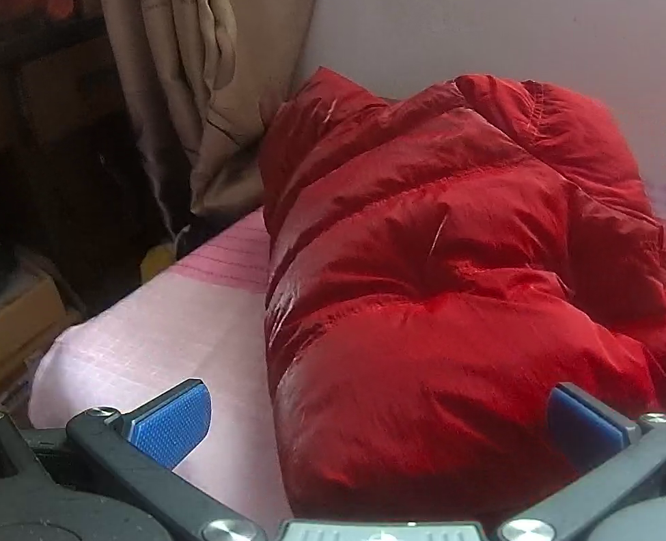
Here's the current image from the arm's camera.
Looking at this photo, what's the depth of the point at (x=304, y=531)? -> That's 62mm.
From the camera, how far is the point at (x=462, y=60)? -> About 649mm from the camera.
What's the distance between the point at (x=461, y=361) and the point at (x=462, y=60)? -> Best guess: 557mm.
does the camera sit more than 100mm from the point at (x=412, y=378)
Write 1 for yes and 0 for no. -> 1
